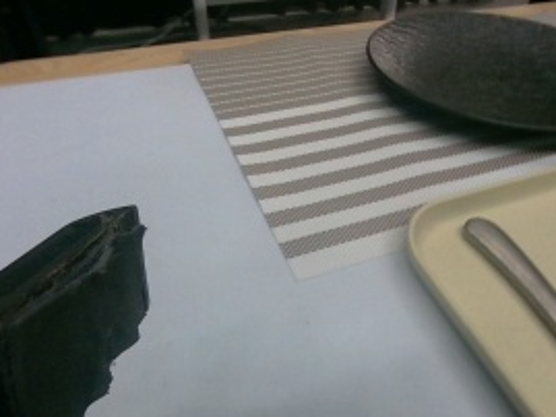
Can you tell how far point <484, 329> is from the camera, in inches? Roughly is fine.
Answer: 7
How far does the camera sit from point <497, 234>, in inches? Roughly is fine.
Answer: 8
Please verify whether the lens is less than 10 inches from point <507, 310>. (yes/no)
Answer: yes
